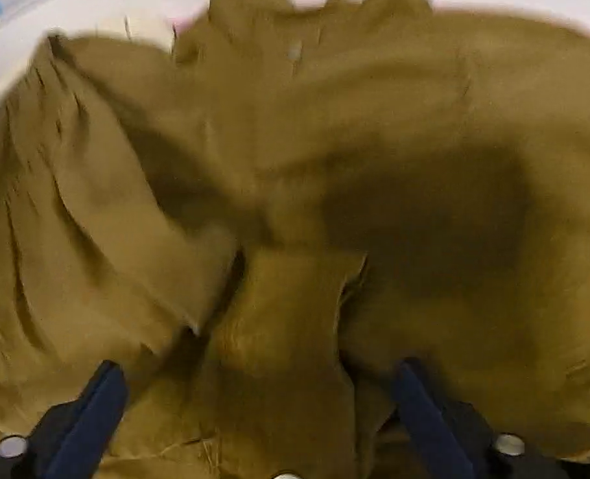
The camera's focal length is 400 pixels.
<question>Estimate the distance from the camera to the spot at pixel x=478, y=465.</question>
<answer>0.063 m.</answer>
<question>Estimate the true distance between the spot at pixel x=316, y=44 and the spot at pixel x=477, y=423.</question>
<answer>0.238 m.</answer>
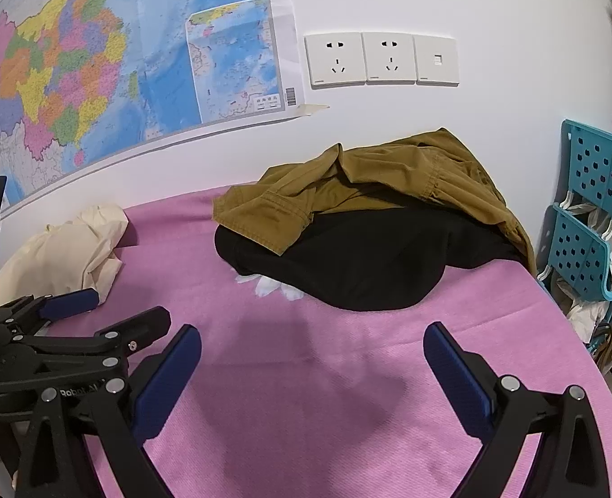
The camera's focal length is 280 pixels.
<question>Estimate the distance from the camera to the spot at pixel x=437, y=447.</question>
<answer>0.153 m.</answer>
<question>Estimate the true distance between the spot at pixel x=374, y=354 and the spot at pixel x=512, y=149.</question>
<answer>0.456 m.</answer>
